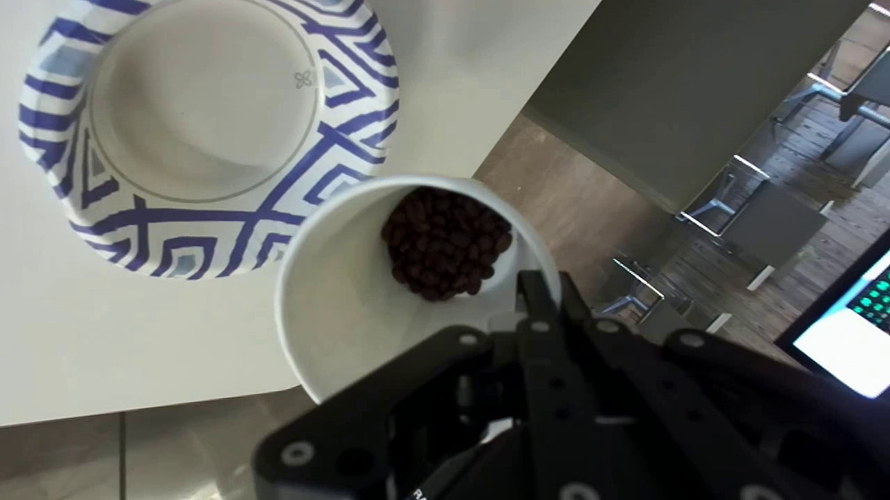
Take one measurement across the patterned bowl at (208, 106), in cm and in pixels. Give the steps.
Actual size ≈ 14.6 cm
Opposite edges: (20, 139), (388, 139)
Size in the image = 388 - 20 = 368 px
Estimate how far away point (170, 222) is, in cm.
23.7
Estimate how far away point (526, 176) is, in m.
2.090
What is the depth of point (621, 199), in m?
2.961
